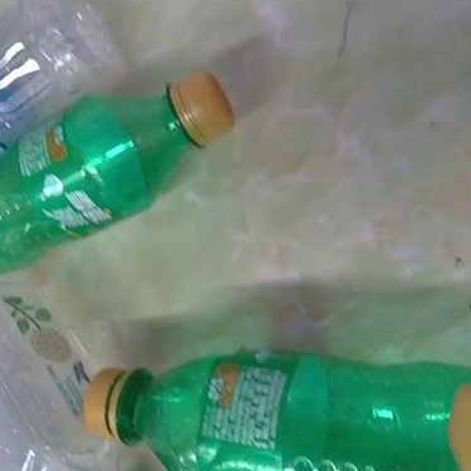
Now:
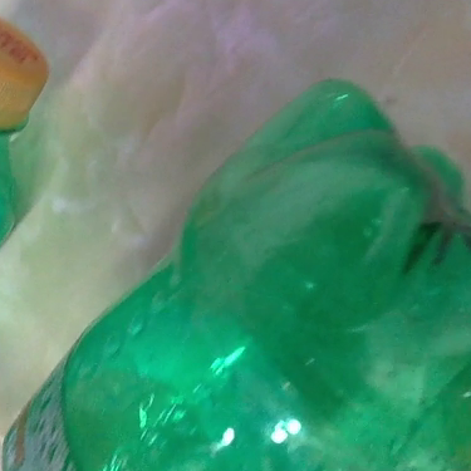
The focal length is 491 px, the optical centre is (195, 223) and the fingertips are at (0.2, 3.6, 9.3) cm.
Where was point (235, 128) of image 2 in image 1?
[331, 195]
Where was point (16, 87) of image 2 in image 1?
[221, 123]
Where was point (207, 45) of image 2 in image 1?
[330, 144]
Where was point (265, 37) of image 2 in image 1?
[366, 153]
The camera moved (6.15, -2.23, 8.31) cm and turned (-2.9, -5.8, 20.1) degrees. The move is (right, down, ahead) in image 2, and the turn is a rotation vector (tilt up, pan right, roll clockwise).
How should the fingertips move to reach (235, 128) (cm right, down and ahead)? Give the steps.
Same point in image 1: (331, 195)
Lens distortion: small
Without the rotation = (331, 195) rotated by (2.9, 5.8, -20.1) degrees = (363, 113)
Parallax in x = 363 - 235 = 128 px
Pixels from centre = 363 - 195 = 168 px
Depth = (focal length × move right - pixels from centre × move ahead) / parallax = (491 × 6.15 - 168 × 8.31) / 128 = (3019.65 - 1396.08) / 128 = 1623.57 / 128 = 12.7 cm
Right of the camera = (x - centre x) × depth / focal length = (235 - 195) × 12.7 / 491 = 1.0 cm
Down from the camera = (y - centre y) × depth / focal length = (128 - 223) × 12.7 / 491 = -2.5 cm
Offset = (right, down, depth) - fingertips = (1.0, -2.5, 12.7) - (0.2, 3.6, 9.3) = (0.8, -6.1, 3.4) cm
Between the fingers? no
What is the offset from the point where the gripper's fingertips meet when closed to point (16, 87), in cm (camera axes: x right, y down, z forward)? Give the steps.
Same point in image 1: (221, 123)
Lens distortion: small
Without the rotation = (221, 123) rotated by (2.9, 5.8, -20.1) degrees = (230, 85)
Parallax in x = 230 - 16 = 214 px
Pixels from centre = 230 - 195 = 35 px
Depth = (focal length × move right - pixels from centre × move ahead) / parallax = (491 × 6.15 - 35 × 8.31) / 214 = (3019.65 - 290.85) / 214 = 2728.8 / 214 = 12.8 cm
Right of the camera = (x - centre x) × depth / focal length = (16 - 195) × 12.8 / 491 = -4.7 cm
Down from the camera = (y - centre y) × depth / focal length = (87 - 223) × 12.8 / 491 = -3.5 cm
Offset = (right, down, depth) - fingertips = (-4.7, -3.5, 12.8) - (0.2, 3.6, 9.3) = (-4.9, -7.1, 3.5) cm
Between the fingers? no
